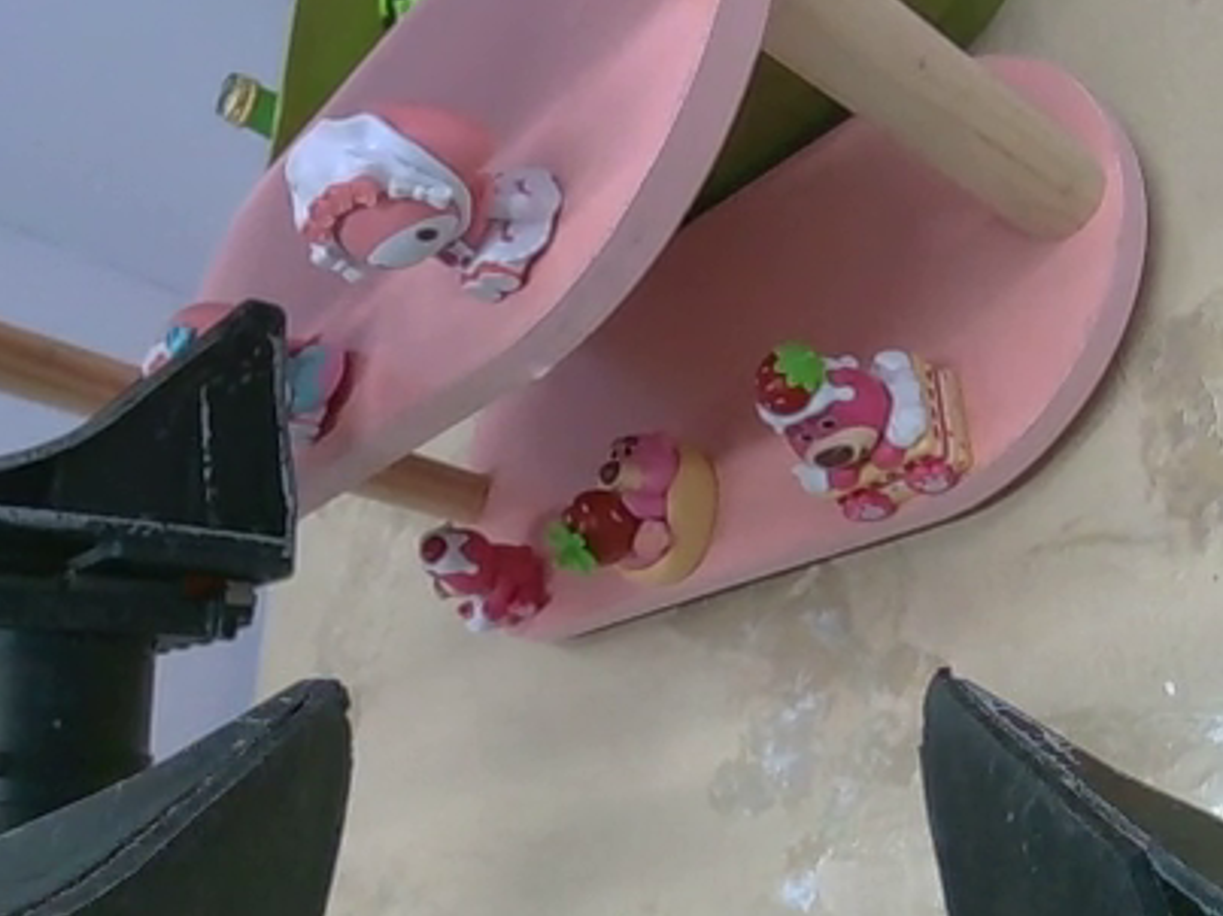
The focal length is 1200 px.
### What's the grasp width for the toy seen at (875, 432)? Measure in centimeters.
Roughly 6.2 centimeters.

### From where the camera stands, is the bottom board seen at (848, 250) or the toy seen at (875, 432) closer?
The toy.

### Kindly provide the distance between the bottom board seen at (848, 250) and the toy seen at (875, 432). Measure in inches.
Roughly 4.7 inches.

